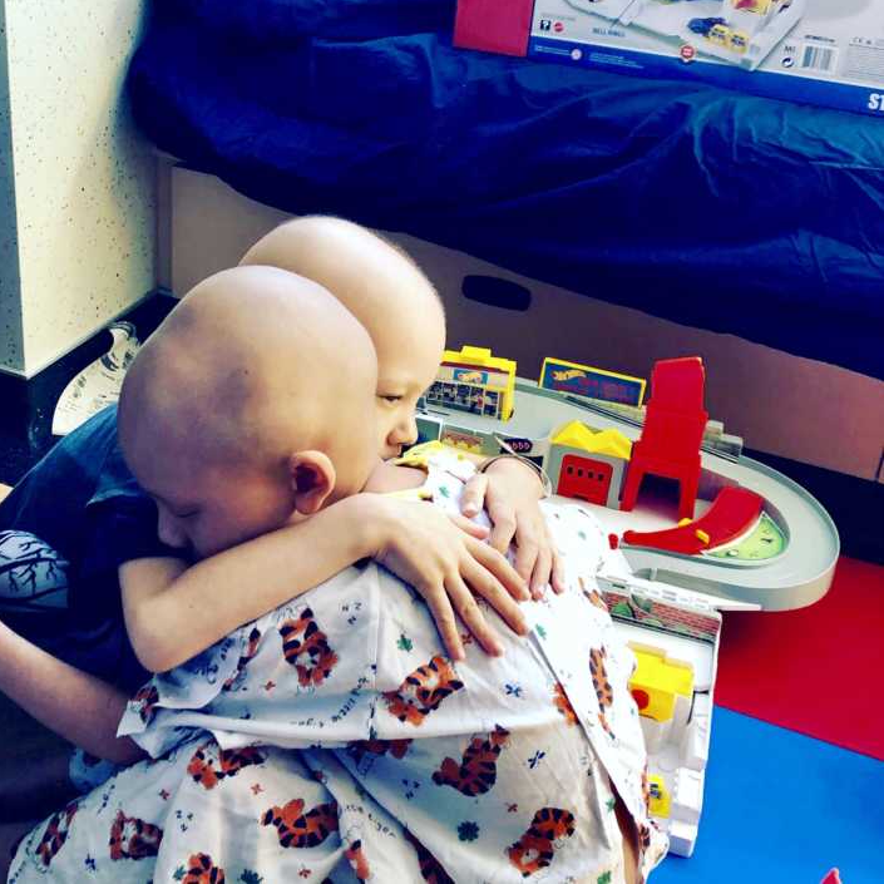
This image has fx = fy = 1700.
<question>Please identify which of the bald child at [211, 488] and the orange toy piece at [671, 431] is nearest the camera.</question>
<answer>The bald child.</answer>
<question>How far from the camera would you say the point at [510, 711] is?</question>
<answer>Approx. 126 cm.</answer>
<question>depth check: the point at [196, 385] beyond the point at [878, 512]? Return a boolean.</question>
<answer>False</answer>
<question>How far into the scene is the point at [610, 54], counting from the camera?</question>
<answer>Approx. 215 cm.</answer>
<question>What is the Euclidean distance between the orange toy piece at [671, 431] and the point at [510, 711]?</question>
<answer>Approx. 71 cm.</answer>
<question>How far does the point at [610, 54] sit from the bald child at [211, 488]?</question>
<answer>Approx. 109 cm.</answer>
